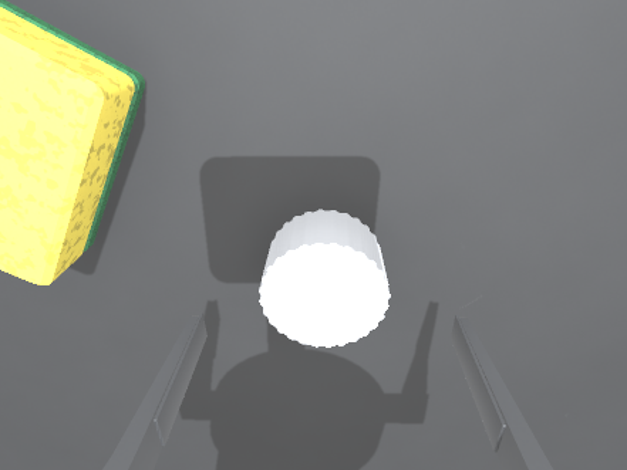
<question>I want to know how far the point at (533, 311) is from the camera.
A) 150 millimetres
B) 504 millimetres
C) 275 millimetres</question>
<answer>A)</answer>
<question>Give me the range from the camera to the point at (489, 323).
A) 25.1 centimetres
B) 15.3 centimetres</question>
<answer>B)</answer>
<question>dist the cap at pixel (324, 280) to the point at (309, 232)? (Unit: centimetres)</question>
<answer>1.6 centimetres</answer>
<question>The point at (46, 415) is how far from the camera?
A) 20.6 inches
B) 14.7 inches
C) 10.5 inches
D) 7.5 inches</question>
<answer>D)</answer>
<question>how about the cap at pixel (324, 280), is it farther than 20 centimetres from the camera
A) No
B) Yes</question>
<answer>A)</answer>
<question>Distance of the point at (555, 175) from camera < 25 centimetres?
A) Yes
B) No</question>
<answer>A)</answer>
